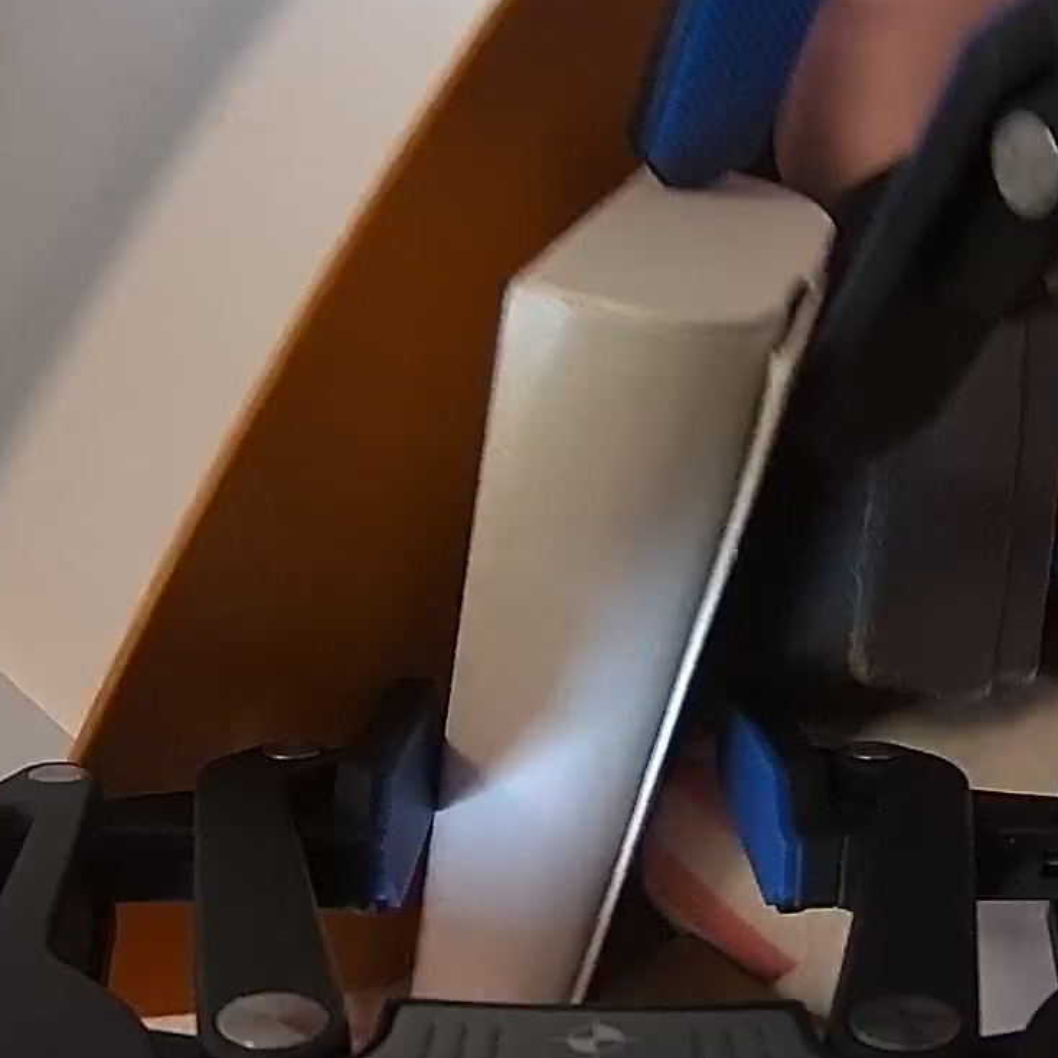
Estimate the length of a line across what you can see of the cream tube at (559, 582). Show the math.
Real size ≈ 2.8 cm
Endpoints: (469, 560), (710, 619)
Size in pixels = √((710 − 469)² + (619 − 560)²) = 248 px
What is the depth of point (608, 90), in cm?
16.1
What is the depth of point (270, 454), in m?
0.128
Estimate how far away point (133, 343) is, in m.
0.294
